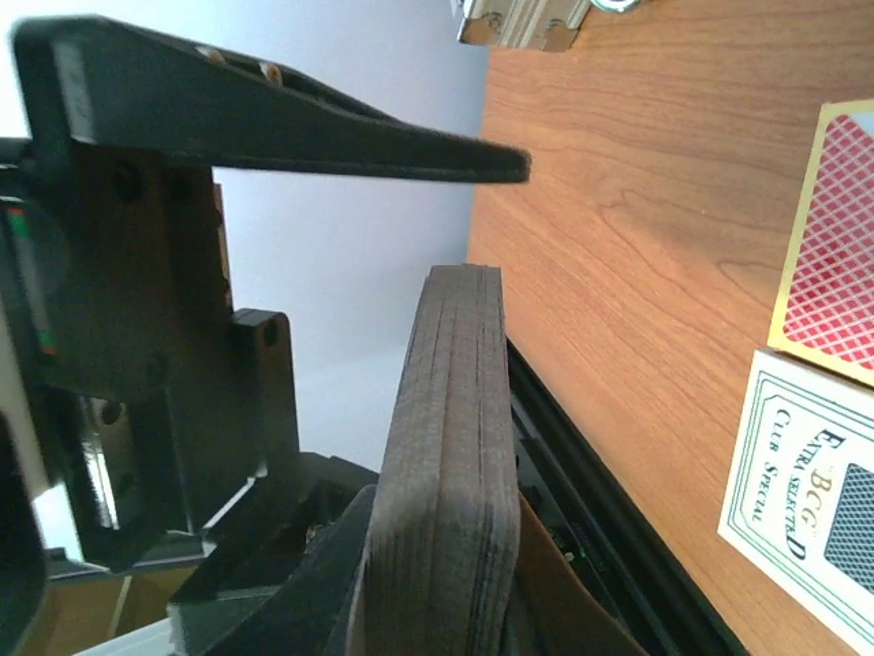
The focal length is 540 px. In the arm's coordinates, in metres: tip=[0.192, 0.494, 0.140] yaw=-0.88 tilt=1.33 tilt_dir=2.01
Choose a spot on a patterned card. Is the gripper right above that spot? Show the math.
Patterned card: at (824, 313)
Going straight down, the gripper lands: right of the picture
Error right in the picture ~ -0.023 m
Error up in the picture ~ 0.029 m
Picture right, in the arm's axes = (cos(yaw), sin(yaw)) = (cos(-0.88), sin(-0.88)) = (0.637, -0.771)
Picture up, in the arm's axes = (-sin(yaw), cos(yaw)) = (0.771, 0.637)
Move = error right * picture right + error up * picture up = -0.023 * (0.637, -0.771) + 0.029 * (0.771, 0.637) = (0.008, 0.036) m
Goal = tip + move = (0.192, 0.494) + (0.008, 0.036) = (0.200, 0.530) m
Distance to move = sqrt(0.008**2 + 0.036**2) = 0.037 m
Lined up (within 0.02 m)? 0.037 >= 0.02, so no
